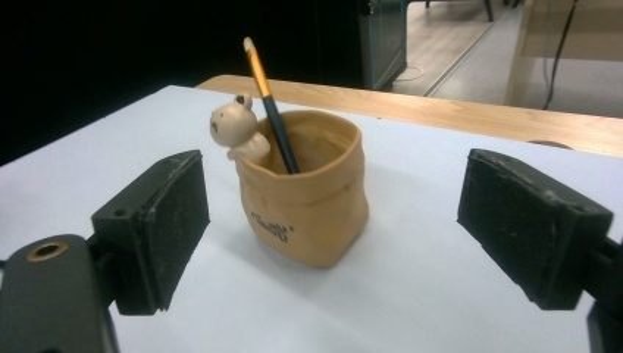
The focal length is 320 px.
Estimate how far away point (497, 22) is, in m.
2.639
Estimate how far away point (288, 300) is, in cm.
19.0
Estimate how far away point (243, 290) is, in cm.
20.2
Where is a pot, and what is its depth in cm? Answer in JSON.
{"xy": [306, 202], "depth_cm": 16.9}
